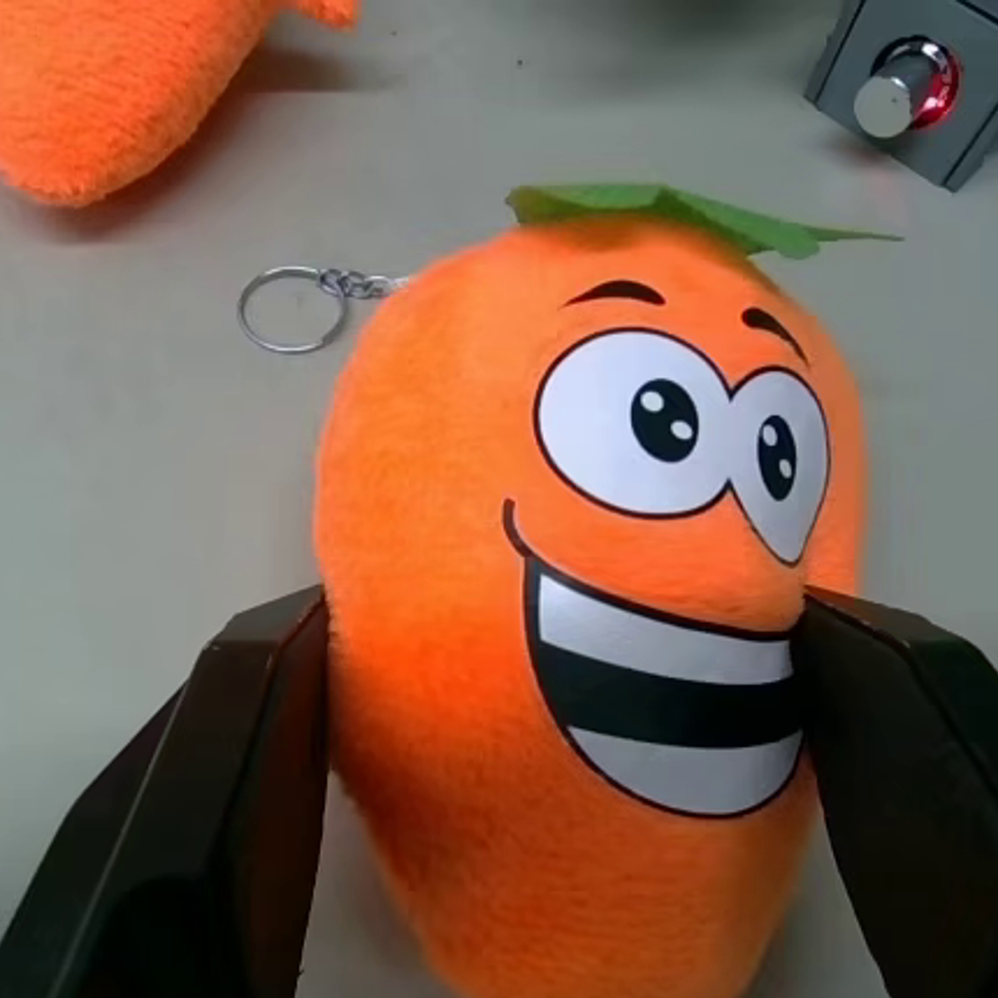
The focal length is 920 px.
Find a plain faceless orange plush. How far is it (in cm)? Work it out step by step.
Pixel: (592, 453)
Endpoints: (328, 588), (789, 673)
Size in pixels = sqrt((789 - 328)^2 + (673 - 588)^2) = 469 px
Actual size: about 4.9 cm
Distance = focal length * actual size / size in pixels = 920 * 4.9 / 469 = 9.6 cm
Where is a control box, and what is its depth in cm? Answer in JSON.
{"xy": [934, 80], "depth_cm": 17.3}
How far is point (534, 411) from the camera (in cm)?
9.2
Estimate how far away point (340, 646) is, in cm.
9.4
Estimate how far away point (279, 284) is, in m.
0.15
